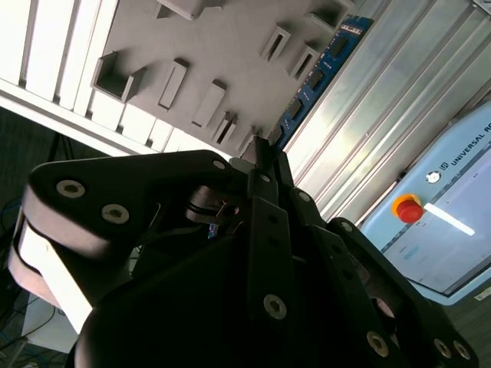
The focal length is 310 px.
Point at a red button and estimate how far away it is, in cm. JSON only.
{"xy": [410, 211], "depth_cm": 37.4}
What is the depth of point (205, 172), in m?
0.108
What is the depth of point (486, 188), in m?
0.383
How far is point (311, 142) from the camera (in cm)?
38.5
